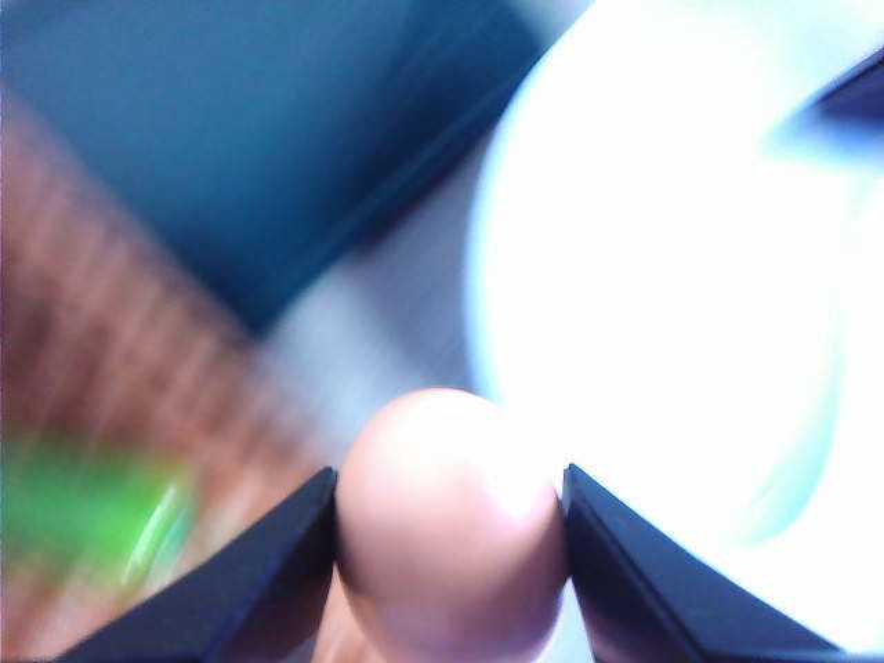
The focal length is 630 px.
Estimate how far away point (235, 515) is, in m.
0.211
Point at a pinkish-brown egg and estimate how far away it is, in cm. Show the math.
Position in the image: (452, 562)
Edges: (338, 529), (560, 523)
Apparent size = √((560 − 338)² + (529 − 523)²) = 222 px
True size ≈ 3.8 cm
Depth = focal length × true size / apparent size = 630 × 3.8 / 222 = 10.8 cm
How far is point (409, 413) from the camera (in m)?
0.113
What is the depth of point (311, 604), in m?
0.100
